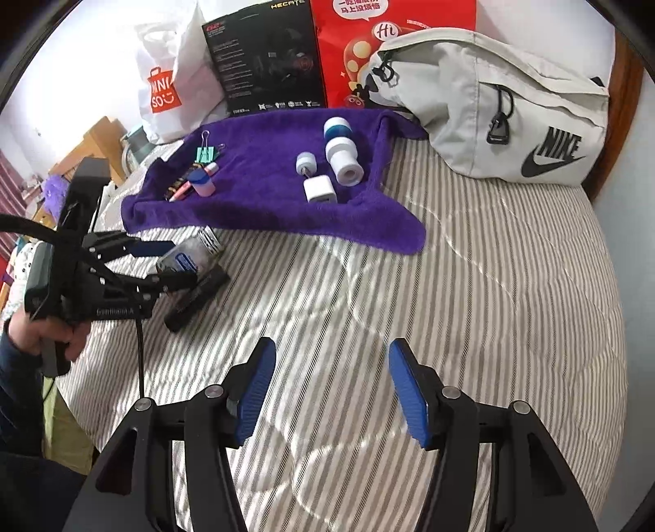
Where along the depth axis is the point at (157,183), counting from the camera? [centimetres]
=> The point at (157,183) has a depth from the camera of 29.5cm.
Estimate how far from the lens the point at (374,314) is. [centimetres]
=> The distance between the lens and the point at (374,314) is 19.3cm.
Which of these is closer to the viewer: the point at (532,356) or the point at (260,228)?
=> Looking at the point at (532,356) and the point at (260,228), what sits nearer the lens is the point at (532,356).
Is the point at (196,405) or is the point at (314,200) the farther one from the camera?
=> Of the two, the point at (196,405) and the point at (314,200), the farther is the point at (314,200).
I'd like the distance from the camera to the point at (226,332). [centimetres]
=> From the lens, the point at (226,332) is about 19.9cm away.
